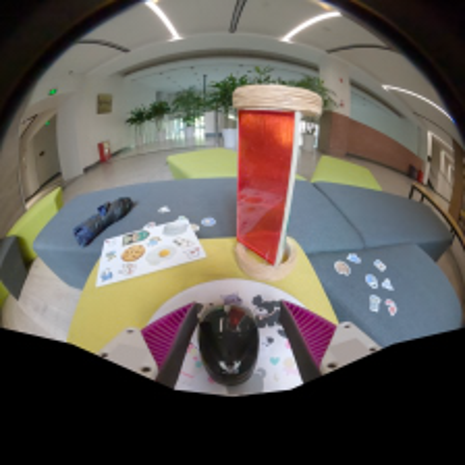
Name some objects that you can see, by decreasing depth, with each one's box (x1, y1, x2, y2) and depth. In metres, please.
1. green potted plant: [172, 87, 206, 139]; 4.775 m
2. green potted plant: [147, 100, 170, 141]; 4.609 m
3. green potted plant: [125, 106, 147, 147]; 4.576 m
4. red fire extinguisher box: [98, 141, 112, 162]; 3.572 m
5. green potted plant: [206, 75, 249, 149]; 2.871 m
6. green cushioned bench: [311, 156, 382, 191]; 1.027 m
7. green cushioned bench: [166, 147, 237, 179]; 0.992 m
8. dark blue folded umbrella: [73, 197, 133, 247]; 0.486 m
9. small sticker: [347, 253, 361, 264]; 0.361 m
10. small sticker: [334, 262, 351, 276]; 0.340 m
11. small sticker: [365, 274, 378, 289]; 0.303 m
12. small sticker: [100, 268, 112, 282]; 0.260 m
13. small sticker: [370, 295, 382, 311]; 0.256 m
14. red wooden hourglass: [232, 85, 322, 280]; 0.161 m

